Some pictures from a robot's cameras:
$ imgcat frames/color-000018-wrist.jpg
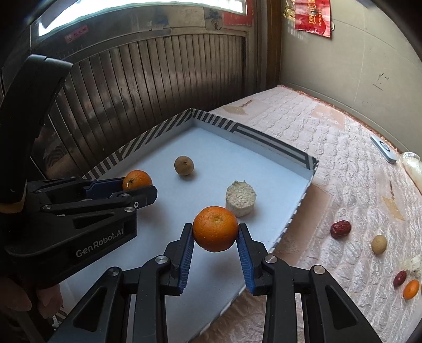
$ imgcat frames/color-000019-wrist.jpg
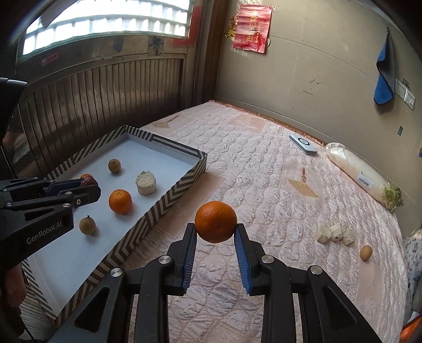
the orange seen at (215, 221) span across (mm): 30
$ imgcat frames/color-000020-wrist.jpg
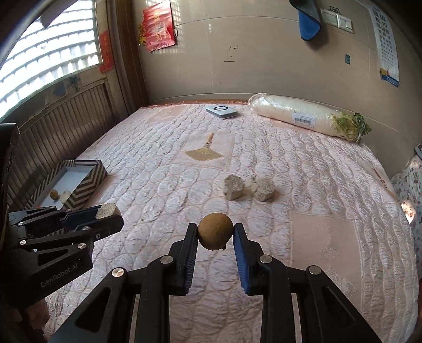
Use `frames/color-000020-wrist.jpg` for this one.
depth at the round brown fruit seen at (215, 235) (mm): 108
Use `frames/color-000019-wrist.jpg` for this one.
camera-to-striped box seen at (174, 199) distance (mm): 220
